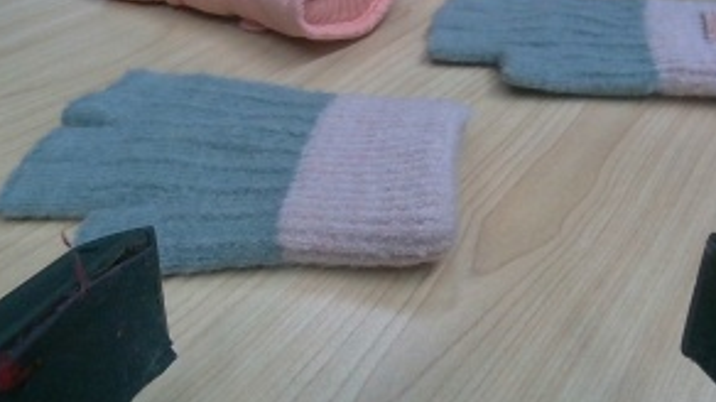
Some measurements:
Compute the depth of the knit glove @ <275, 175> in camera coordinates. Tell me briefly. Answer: Approximately 17.9 centimetres.
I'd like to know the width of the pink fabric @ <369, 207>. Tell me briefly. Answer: It's about 5.3 centimetres across.
